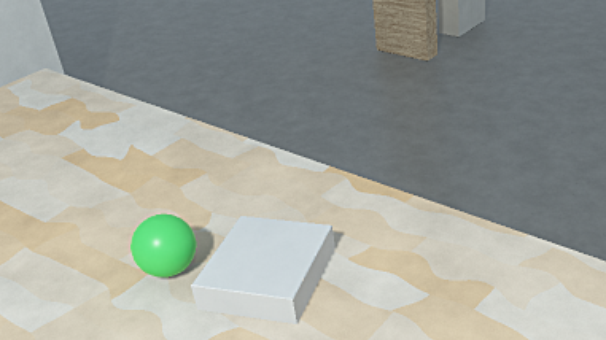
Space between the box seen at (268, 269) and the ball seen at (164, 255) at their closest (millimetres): 22
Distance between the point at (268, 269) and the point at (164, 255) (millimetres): 93
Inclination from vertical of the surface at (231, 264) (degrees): 90
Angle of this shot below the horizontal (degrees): 31
